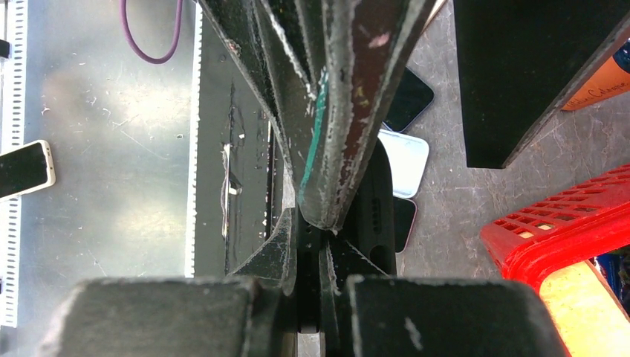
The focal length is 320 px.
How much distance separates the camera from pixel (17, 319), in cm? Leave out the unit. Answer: 56.3
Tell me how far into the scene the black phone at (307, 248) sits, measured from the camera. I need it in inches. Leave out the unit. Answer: 3.8
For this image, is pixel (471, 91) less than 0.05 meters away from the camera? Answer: no
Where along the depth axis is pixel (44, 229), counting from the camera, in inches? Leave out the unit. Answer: 21.6
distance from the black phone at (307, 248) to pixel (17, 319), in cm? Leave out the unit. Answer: 73.5
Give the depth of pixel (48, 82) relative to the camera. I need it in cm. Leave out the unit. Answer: 54.9
